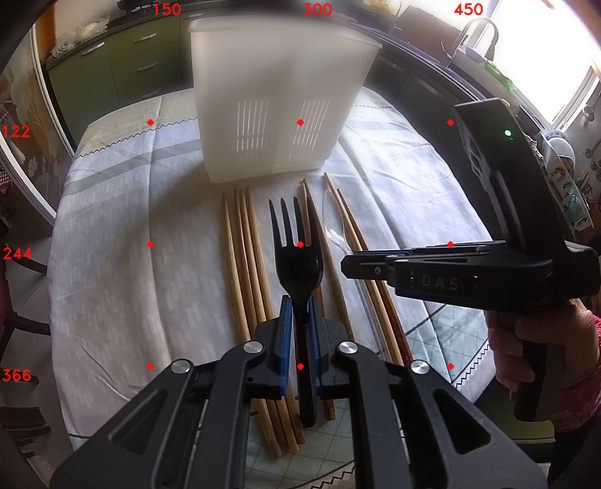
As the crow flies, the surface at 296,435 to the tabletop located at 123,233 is 9.2 inches.
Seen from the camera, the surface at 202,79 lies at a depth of 4.4 inches.
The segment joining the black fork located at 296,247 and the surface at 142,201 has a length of 6.9 inches.
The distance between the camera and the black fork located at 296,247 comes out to 5.4 inches.
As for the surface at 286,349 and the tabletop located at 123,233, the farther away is the tabletop located at 123,233.
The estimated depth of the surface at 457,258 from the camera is 3.3 inches.
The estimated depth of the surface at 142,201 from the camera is 7.7 inches.
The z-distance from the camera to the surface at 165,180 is 8.3 inches.
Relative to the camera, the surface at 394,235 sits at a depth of 9.3 inches.
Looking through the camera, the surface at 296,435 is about 5.3 inches away.
